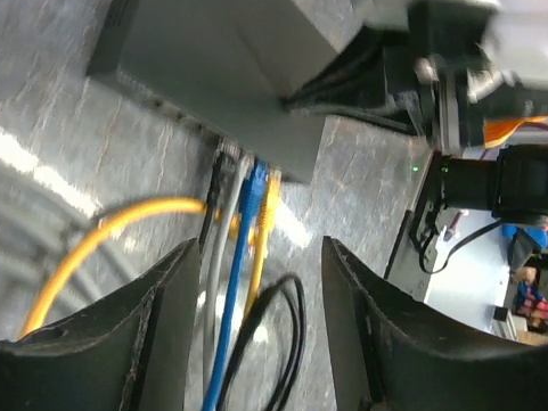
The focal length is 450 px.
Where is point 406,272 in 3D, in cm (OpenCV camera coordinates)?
(15.1, 7.7, 51.8)

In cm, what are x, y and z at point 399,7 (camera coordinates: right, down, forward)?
(3.2, -5.1, 11.4)

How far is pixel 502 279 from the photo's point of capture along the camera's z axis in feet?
3.07

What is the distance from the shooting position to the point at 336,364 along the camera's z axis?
0.384ft

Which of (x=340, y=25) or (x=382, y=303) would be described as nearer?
(x=382, y=303)

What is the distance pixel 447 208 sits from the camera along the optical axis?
57.0 cm

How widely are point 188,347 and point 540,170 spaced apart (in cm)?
46.1

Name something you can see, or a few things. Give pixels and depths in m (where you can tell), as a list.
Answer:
- switch (225, 43): 0.230 m
- plugged cables (253, 191)

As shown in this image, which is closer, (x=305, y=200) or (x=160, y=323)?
(x=160, y=323)

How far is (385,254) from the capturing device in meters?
0.47

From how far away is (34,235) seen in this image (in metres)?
0.19

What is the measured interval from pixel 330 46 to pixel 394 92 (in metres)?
0.15

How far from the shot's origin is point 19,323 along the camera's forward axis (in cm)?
18.7

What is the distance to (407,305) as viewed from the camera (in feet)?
0.30

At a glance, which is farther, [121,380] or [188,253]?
[188,253]

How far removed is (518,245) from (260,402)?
0.79 m

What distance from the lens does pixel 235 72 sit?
0.781 feet

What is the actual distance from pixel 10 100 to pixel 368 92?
155mm
